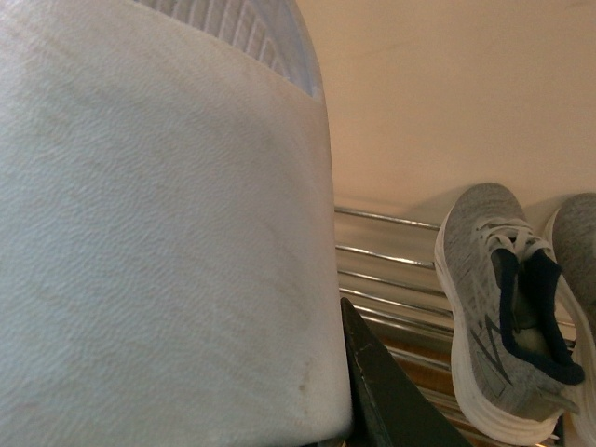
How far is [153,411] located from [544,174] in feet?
1.563

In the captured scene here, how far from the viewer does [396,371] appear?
70 mm

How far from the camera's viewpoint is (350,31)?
369 millimetres

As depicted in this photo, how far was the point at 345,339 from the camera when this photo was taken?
2.99 inches

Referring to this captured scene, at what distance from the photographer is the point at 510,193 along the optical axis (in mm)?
427

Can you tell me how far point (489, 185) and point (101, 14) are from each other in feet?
1.502

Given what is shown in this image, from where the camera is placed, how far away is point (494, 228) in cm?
36.1

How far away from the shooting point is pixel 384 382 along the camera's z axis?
67 mm

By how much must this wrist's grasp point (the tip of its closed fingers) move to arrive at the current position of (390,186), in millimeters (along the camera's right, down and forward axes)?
(116, -78, 398)

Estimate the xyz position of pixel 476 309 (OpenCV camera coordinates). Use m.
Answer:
(0.162, 0.075, 0.336)

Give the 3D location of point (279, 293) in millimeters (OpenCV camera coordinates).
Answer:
(-3, 12, 66)

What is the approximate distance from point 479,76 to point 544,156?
121 millimetres

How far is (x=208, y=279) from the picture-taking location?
6.2cm

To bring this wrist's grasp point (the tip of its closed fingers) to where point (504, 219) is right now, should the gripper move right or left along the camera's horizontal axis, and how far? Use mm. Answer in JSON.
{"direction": "right", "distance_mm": 200}

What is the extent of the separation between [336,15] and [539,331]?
0.339 meters

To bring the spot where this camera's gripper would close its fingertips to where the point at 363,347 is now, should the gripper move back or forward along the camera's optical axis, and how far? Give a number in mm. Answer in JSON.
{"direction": "back", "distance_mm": 26}

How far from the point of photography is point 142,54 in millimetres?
68

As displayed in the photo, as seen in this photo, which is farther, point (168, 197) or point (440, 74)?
point (440, 74)

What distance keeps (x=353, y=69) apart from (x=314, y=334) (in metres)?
0.383

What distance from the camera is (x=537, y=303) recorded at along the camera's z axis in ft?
1.024

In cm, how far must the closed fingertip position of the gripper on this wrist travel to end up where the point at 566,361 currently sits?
25.3

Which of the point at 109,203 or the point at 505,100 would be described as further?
the point at 505,100

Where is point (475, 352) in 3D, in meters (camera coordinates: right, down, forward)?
(0.154, 0.109, 0.321)

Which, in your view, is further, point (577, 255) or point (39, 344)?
point (577, 255)
